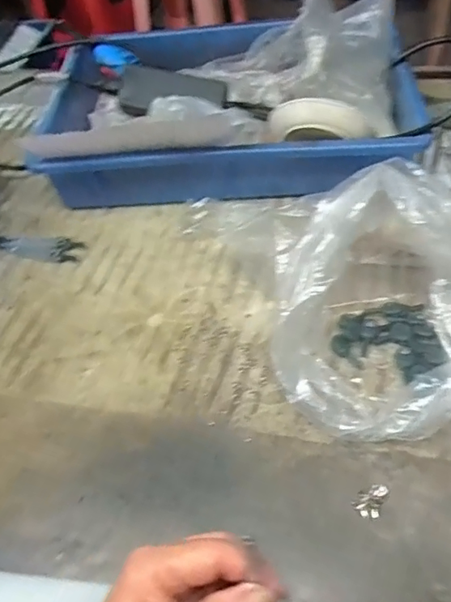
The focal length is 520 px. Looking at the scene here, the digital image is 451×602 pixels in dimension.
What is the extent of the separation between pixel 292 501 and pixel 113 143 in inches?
14.84

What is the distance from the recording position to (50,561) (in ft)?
1.21

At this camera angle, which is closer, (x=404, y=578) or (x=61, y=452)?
(x=404, y=578)

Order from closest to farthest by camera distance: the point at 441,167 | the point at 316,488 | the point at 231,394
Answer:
the point at 316,488, the point at 231,394, the point at 441,167

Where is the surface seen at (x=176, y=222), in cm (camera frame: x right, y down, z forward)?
(-5.4, -8.7, 57.4)

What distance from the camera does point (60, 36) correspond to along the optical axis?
118.4 centimetres

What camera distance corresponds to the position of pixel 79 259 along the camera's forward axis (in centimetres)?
56.4

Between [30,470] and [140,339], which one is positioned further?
[140,339]

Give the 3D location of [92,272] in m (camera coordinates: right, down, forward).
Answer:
(-0.140, -0.030, 0.551)

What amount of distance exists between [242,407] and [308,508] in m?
0.10

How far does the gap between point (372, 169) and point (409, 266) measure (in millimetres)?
157

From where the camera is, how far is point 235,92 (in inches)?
24.88

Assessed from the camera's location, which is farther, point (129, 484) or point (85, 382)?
point (85, 382)

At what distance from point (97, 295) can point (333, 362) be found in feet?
0.80

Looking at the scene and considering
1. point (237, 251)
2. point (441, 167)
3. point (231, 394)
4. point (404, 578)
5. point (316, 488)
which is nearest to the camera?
point (404, 578)

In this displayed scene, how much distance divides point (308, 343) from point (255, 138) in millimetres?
293

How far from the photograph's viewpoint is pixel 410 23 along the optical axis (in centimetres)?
197.8

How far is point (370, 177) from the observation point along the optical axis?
40.0 cm

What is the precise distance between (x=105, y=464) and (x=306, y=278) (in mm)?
217

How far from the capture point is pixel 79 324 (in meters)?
0.51

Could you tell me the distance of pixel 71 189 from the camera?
589mm

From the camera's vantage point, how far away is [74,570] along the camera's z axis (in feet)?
1.20

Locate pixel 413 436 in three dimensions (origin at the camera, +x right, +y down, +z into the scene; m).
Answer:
(0.141, 0.102, 0.383)
